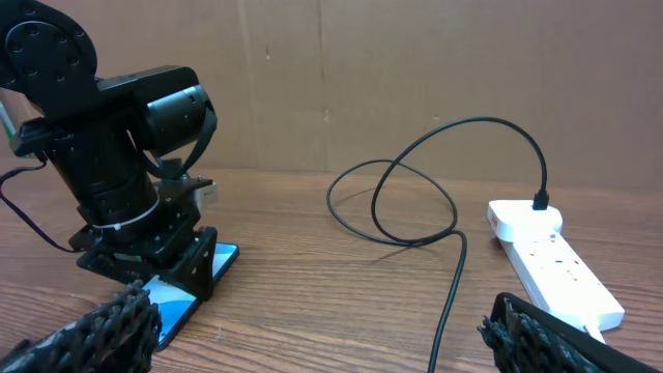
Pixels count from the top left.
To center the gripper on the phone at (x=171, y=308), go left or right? Left.
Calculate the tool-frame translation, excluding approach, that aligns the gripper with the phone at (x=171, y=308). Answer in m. Left: 0.157 m, down: 0.178 m.
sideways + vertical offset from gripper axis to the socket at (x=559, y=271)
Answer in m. Right: 0.222 m, down: 0.139 m.
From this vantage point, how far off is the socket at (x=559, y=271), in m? 0.322 m.
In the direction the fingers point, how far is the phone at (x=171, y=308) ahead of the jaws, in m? 0.179 m.
